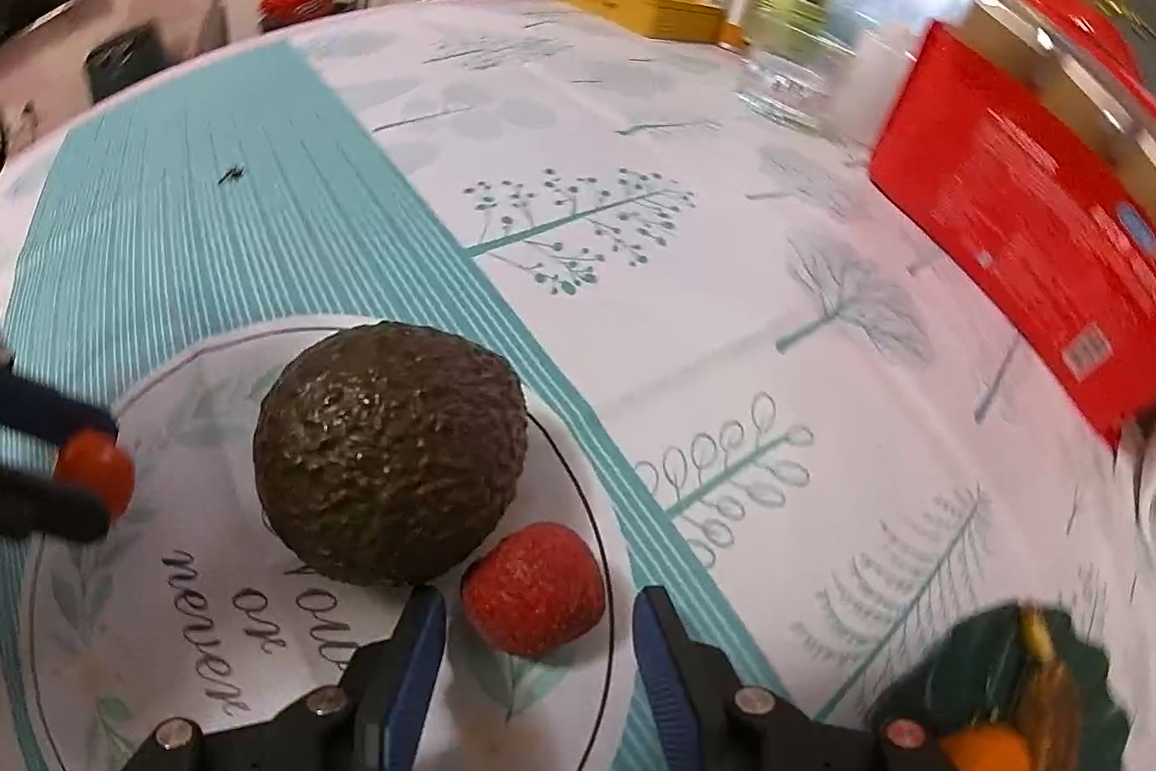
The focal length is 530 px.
Locate an avocado and estimate the distance from the camera (cm).

(390, 463), 10 cm

The strawberry: how wide, in cm? A rough figure will do. Just the number.

3

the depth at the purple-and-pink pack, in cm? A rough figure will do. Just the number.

purple-and-pink pack not found

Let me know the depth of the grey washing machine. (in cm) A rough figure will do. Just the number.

not in frame

